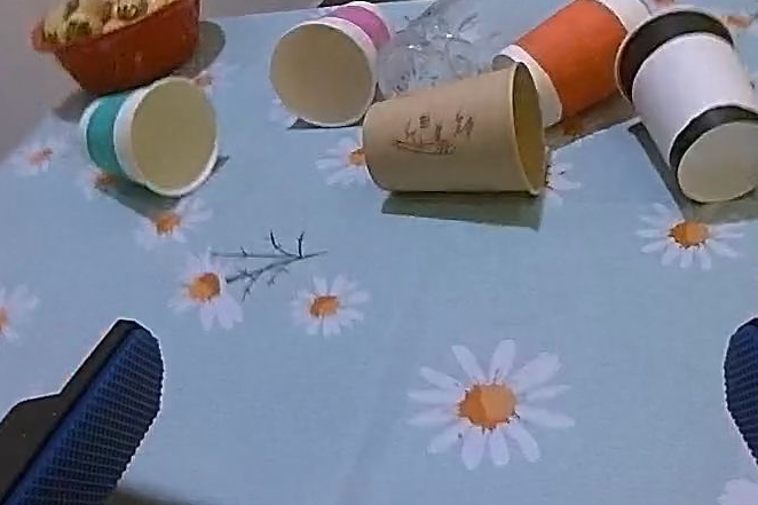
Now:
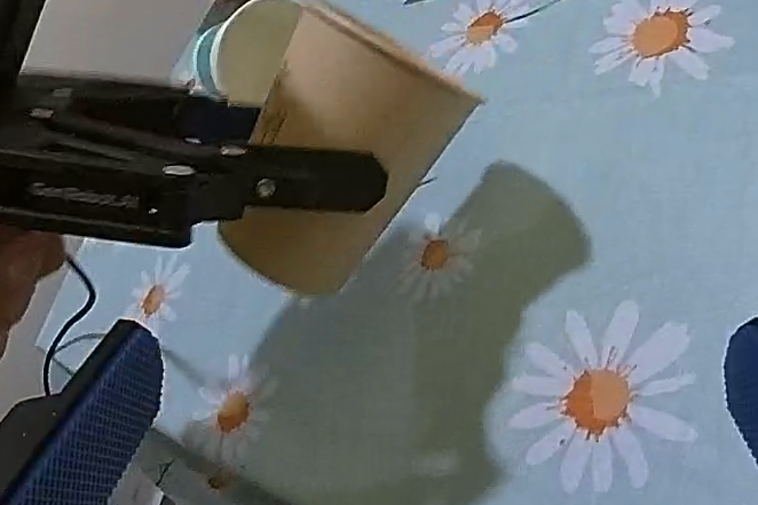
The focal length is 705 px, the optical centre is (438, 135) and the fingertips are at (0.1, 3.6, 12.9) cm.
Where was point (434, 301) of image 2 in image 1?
[325, 338]
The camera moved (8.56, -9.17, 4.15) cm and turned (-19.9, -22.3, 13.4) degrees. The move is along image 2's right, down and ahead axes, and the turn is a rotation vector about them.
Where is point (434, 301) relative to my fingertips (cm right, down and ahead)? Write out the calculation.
Same point in image 1: (325, 338)
Lens distortion: small
With the camera's turn undone = (325, 338) rotated by (19.9, 22.3, -13.4) degrees = (624, 76)
Shift in y = 76 - 301 = -225 px
Pixels from centre = 76 - 135 = -59 px
Depth = (focal length × move down - pixels from centre × move ahead) / shift = (705 × (-9.17) - (-59) × 4.15) / (-225) = (-6464.85 - (-244.85)) / (-225) = -6220 / (-225) = 27.6 cm
Right of the camera = (x - centre x) × depth / focal length = (434 - 438) × 27.6 / 705 = -0.2 cm
Down from the camera = (y - centre y) × depth / focal length = (301 - 135) × 27.6 / 705 = 6.5 cm
Offset = (right, down, depth) - fingertips = (-0.2, 6.5, 27.6) - (0.1, 3.6, 12.9) = (-0.3, 2.9, 14.7) cm
Between the fingers? no
